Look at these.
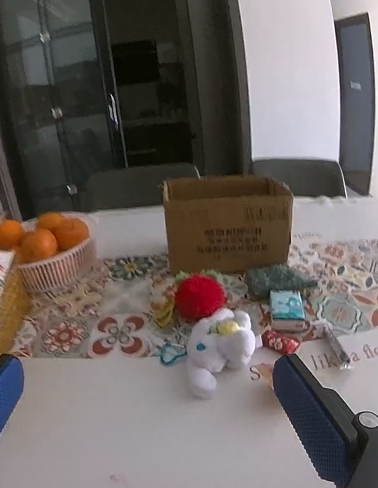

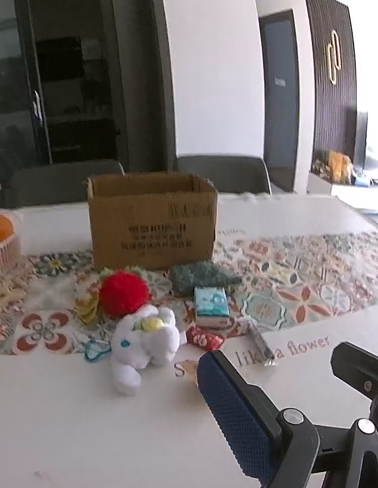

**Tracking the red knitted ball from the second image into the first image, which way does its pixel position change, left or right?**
right

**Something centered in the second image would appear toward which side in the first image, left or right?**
right

